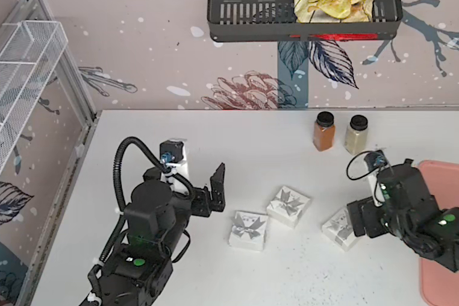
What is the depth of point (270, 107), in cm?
127.0
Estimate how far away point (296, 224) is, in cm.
99.0
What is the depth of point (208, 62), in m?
1.16
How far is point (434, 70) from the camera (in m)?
1.18
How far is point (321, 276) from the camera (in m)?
0.92
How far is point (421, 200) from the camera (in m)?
0.66
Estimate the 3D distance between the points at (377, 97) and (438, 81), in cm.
16.9
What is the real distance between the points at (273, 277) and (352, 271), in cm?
16.7
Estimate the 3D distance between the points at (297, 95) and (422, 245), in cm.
70.0
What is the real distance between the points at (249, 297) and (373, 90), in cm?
65.5
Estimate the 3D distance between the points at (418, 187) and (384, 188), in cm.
5.2
